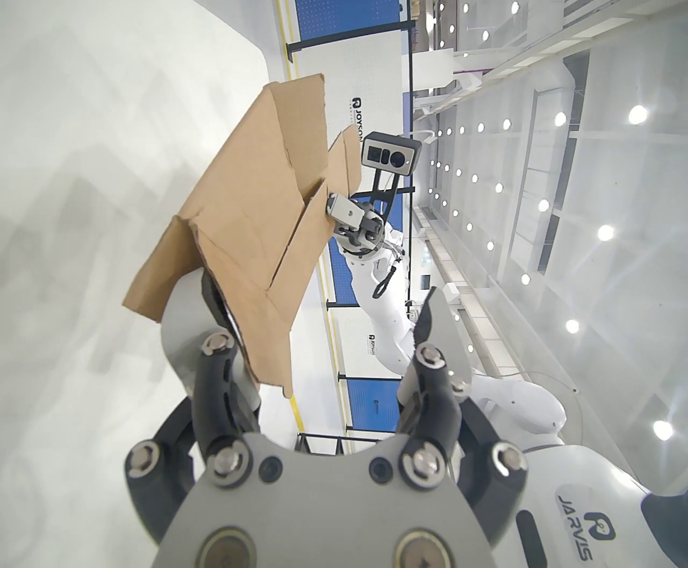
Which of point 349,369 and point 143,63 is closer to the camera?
point 143,63

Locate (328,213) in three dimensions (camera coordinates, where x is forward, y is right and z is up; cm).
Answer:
(23.9, -0.1, 6.9)

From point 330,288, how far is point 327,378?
121.3 centimetres

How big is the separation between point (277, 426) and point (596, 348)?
419.5 cm

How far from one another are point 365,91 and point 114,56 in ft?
9.418

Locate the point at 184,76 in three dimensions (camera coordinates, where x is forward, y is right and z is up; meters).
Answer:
(0.275, -0.164, 0.239)

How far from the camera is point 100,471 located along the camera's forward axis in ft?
0.602

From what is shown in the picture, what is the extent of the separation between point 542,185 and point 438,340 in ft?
18.179

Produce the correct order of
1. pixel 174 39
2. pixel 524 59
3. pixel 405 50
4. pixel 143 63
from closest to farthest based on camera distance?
pixel 143 63, pixel 174 39, pixel 405 50, pixel 524 59

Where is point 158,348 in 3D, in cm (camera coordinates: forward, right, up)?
(24.9, -16.8, -6.0)

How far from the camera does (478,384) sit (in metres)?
0.531

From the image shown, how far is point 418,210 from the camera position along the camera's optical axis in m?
7.214

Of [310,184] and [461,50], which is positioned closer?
[310,184]

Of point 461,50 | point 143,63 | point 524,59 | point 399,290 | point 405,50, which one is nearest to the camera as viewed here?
point 143,63

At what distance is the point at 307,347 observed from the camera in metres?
2.730

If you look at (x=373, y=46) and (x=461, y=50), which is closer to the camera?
(x=373, y=46)

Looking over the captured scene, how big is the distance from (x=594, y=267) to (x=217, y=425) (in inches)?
190.57

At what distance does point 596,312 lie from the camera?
3232 mm

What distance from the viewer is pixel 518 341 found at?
4.540 m

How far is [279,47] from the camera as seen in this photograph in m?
2.193

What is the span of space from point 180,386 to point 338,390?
13.188 feet

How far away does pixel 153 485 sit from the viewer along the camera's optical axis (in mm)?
62

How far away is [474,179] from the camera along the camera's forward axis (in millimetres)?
5810
